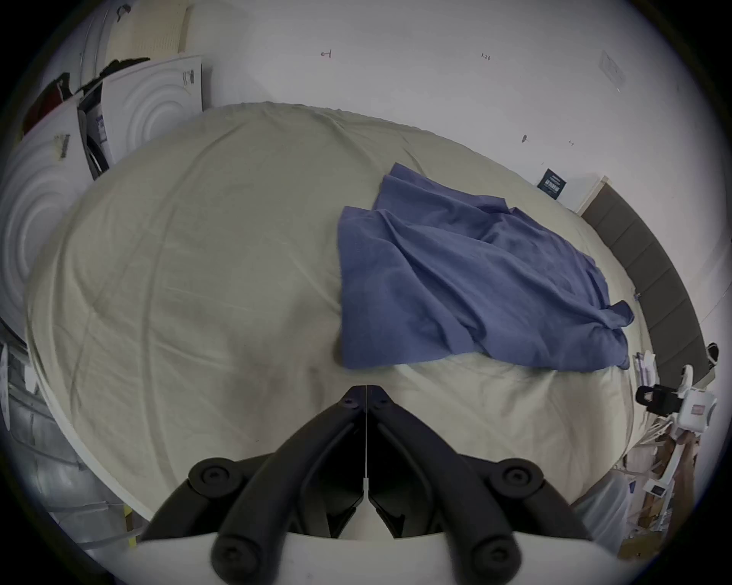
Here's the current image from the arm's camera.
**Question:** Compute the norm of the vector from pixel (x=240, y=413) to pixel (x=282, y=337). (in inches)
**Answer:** 2.3 inches

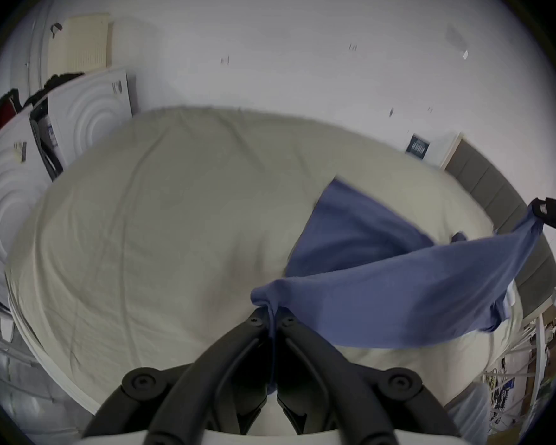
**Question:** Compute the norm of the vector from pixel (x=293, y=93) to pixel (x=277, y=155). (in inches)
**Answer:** 22.1 inches

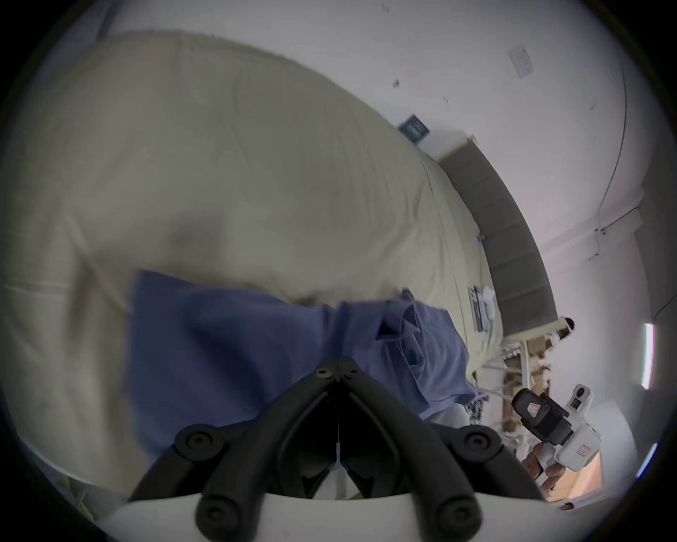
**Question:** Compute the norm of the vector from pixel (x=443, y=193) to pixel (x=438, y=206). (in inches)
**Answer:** 7.6 inches

